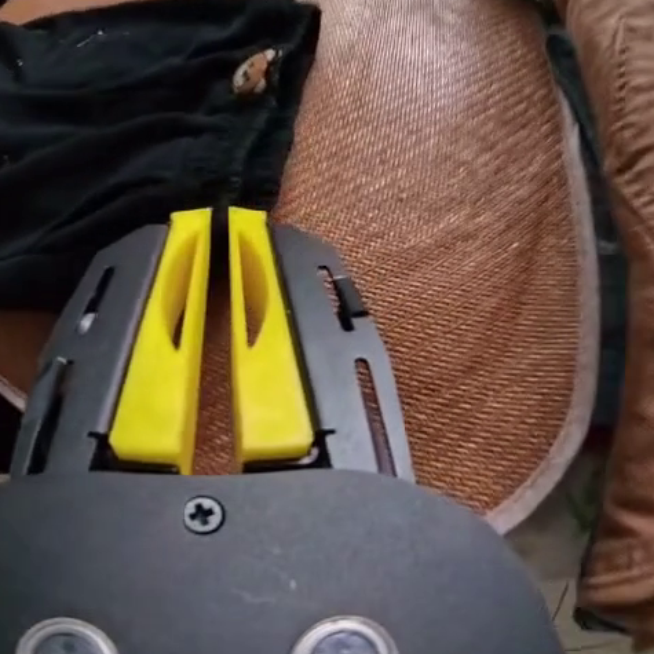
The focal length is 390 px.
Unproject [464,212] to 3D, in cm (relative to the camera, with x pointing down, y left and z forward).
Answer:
(-6.8, -9.0, 23.6)

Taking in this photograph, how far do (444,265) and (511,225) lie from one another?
2.22 inches

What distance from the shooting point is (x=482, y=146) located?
24.8 centimetres

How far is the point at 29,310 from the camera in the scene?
232 millimetres

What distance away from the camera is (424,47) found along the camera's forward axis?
0.278 m

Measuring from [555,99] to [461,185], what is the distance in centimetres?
12.4

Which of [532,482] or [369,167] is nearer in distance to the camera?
[532,482]

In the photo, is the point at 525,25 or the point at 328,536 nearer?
the point at 328,536

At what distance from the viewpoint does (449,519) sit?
0.189ft

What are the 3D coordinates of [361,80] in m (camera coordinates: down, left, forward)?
(-0.195, -0.037, 0.273)

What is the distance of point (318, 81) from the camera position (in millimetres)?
279

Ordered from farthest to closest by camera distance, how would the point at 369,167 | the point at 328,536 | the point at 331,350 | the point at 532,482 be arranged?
the point at 369,167
the point at 532,482
the point at 331,350
the point at 328,536

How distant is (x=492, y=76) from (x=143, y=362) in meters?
0.334

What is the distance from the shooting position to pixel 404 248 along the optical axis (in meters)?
0.231

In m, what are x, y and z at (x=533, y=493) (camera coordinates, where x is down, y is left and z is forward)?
(0.092, -0.111, 0.190)

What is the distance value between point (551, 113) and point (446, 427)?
0.783 feet

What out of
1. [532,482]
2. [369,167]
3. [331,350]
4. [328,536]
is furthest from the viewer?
[369,167]

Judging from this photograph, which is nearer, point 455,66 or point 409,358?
point 409,358

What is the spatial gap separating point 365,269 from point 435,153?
0.336 feet

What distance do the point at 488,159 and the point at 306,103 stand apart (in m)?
0.148

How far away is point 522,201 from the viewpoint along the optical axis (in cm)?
23.7

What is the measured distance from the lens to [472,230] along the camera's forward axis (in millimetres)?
233

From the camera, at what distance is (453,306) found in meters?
0.221
